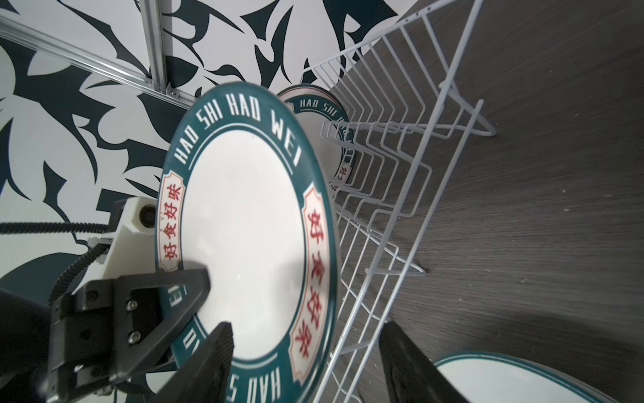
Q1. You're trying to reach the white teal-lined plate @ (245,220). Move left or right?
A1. Left.

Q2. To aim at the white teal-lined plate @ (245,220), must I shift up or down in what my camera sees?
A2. Up.

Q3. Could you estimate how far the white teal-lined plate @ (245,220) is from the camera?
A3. 13.8 centimetres.

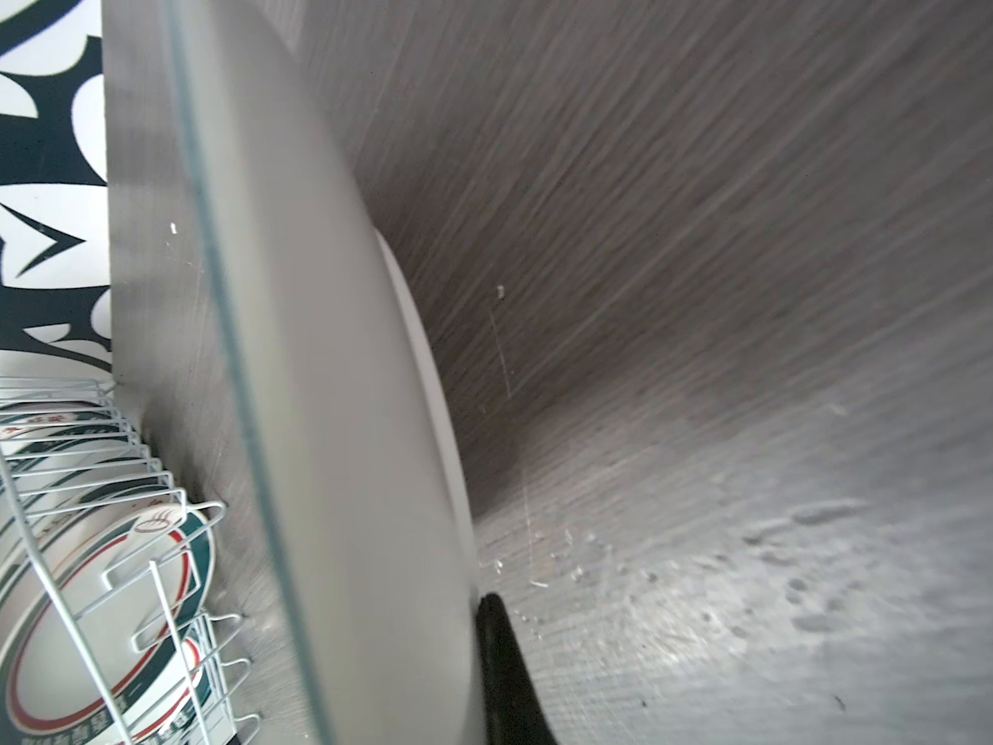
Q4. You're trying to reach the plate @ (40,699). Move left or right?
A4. Left.

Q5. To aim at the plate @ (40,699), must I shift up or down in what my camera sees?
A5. Down.

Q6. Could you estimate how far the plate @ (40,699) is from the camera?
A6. 29.7 centimetres.

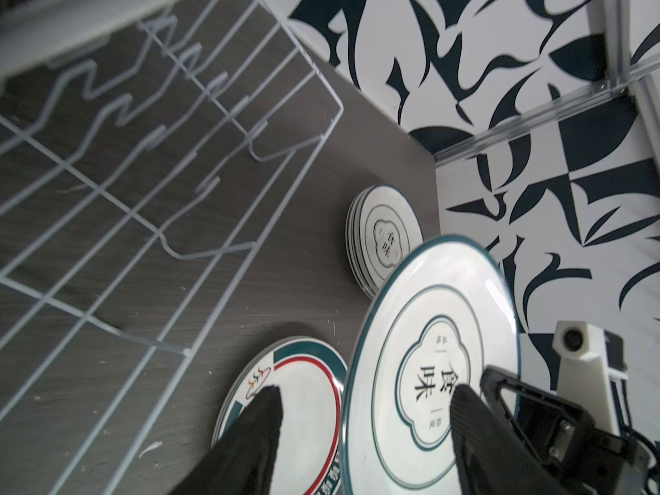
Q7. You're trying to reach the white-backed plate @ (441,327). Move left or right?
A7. Right.

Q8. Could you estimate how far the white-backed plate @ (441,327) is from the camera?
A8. 19.0 centimetres.

